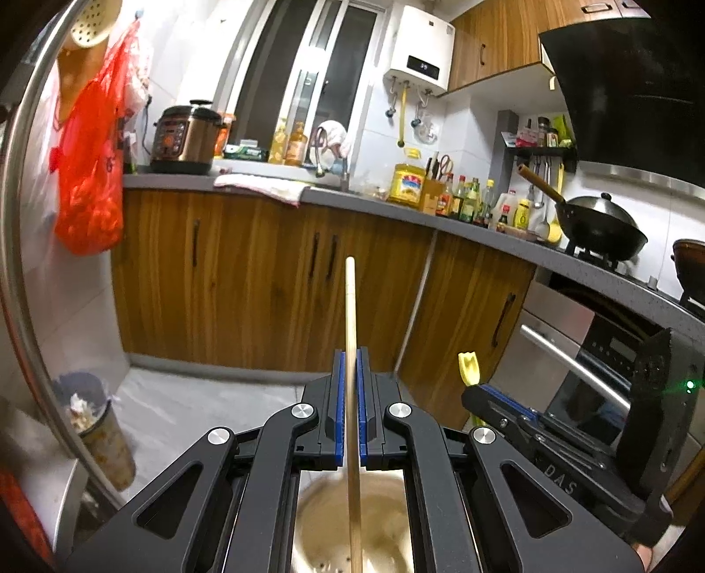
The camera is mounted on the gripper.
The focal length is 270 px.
> How far is the spot at pixel <461, 273> from me, looking through this camera in centimetres?
about 82.8 centimeters
> Could you work out the distance between the spot at pixel <189, 332> and the spot at pixel <354, 185> in centimetres?
about 99.2 centimeters
> Looking at this photo, what's the depth of the spot at pixel <225, 76> in centimetres?
about 95.4 centimeters
